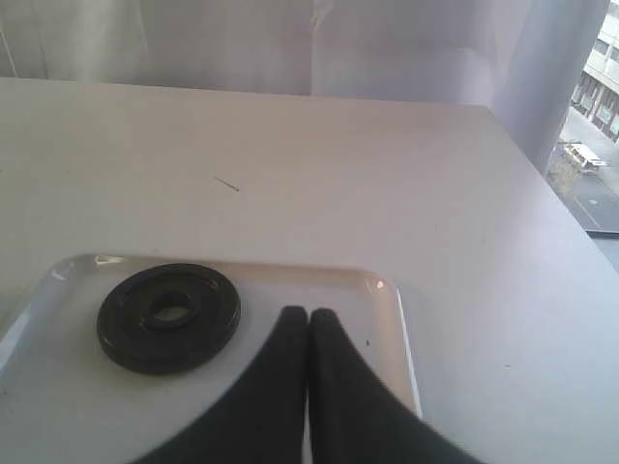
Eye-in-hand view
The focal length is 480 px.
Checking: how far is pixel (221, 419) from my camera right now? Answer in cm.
approx. 6.5 cm
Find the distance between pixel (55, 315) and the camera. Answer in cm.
approx. 34.3 cm
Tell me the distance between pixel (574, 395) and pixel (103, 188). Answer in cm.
approx. 44.0 cm
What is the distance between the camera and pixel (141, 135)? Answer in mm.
approx. 584 mm
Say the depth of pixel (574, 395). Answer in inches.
approx. 12.1 in
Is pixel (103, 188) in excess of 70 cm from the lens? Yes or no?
no
